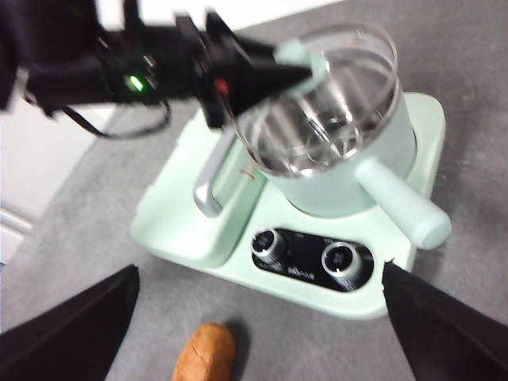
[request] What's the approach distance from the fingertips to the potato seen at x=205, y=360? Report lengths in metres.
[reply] 0.174
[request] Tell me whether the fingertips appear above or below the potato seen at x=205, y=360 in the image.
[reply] above
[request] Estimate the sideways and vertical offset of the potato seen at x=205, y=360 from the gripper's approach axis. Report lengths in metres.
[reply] 0.057 to the left and 0.223 down
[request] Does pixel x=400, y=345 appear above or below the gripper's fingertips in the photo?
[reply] below
